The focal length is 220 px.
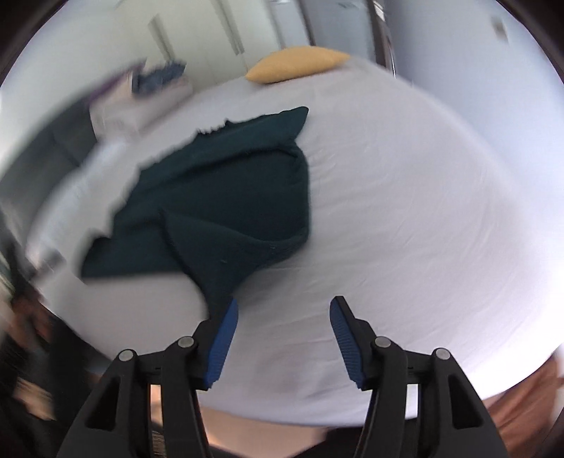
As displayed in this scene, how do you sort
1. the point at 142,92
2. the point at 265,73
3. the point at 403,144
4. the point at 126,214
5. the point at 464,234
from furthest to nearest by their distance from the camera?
1. the point at 142,92
2. the point at 265,73
3. the point at 126,214
4. the point at 403,144
5. the point at 464,234

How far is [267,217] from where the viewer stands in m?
0.24

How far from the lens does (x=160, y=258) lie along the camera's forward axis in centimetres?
26.5

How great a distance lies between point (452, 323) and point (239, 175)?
0.32 m

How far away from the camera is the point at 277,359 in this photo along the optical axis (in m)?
0.15

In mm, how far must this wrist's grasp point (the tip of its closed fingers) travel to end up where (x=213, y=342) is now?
60

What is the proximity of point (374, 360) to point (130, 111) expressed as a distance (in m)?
1.53

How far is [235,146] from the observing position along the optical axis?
1.142 feet

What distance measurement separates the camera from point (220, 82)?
6.084 feet

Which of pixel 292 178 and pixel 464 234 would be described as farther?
pixel 292 178

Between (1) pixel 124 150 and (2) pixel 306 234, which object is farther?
(1) pixel 124 150

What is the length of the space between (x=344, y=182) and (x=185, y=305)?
22.9 centimetres

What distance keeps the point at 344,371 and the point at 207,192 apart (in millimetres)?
293

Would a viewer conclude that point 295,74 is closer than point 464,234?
No

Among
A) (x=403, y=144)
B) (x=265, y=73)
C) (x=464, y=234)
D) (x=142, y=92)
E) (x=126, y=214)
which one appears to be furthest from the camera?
(x=142, y=92)

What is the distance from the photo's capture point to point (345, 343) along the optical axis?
0.09 meters

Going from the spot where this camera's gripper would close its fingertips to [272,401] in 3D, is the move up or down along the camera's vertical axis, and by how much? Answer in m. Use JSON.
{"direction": "down", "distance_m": 0.085}

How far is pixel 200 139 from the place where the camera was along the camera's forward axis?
481mm

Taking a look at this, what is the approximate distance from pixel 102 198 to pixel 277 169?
0.71 m

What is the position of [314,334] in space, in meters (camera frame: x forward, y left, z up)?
(0.157, -0.024, -0.071)

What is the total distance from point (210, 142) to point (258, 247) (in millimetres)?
337

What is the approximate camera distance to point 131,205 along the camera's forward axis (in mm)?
400

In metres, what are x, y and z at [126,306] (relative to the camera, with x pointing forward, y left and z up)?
(0.231, 0.216, -0.087)

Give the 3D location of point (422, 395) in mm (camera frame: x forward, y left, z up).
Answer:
(53, -52, -57)

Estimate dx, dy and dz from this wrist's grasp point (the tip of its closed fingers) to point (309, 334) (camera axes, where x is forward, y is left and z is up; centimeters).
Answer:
(2.8, -1.9, -3.5)

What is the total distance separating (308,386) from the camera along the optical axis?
0.13 metres

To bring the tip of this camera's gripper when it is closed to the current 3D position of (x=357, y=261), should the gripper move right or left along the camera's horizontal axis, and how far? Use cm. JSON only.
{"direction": "right", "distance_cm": 6.3}
